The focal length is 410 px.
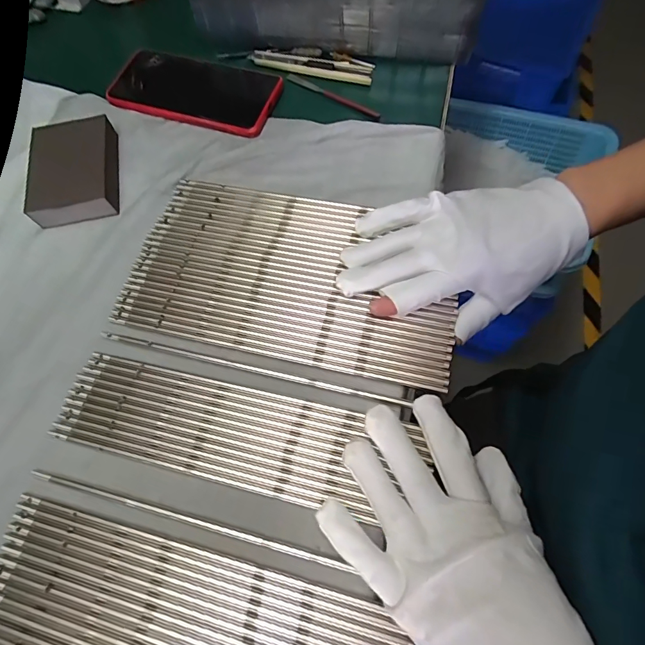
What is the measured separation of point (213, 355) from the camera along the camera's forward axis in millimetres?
301

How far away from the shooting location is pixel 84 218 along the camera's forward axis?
34.6 centimetres

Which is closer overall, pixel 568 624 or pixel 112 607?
pixel 568 624

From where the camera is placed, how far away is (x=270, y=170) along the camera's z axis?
0.36 m

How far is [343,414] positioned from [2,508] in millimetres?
232

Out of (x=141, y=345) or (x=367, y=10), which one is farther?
(x=367, y=10)

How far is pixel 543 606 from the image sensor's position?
0.21m

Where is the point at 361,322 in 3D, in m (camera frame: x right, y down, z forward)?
(0.029, 0.000, 0.305)

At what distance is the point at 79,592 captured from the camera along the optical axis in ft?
0.81

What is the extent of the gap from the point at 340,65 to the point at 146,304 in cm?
29.7

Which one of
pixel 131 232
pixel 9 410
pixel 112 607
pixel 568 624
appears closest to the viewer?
pixel 568 624

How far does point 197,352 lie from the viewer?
302mm

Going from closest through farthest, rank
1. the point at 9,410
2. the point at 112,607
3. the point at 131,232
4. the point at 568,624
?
the point at 568,624, the point at 112,607, the point at 9,410, the point at 131,232

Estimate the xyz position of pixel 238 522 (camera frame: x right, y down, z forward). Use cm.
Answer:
(-5.3, 12.6, 25.9)

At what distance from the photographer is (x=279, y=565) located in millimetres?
250

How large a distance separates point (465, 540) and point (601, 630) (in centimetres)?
6.6

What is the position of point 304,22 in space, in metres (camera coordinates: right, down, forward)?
(-0.017, -0.286, 0.390)

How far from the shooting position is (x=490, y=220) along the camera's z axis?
0.967 ft

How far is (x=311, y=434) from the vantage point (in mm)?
277

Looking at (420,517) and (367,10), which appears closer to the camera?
(420,517)

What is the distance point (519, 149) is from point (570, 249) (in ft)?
1.86

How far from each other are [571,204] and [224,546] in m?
0.32

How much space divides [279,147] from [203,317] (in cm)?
17.0
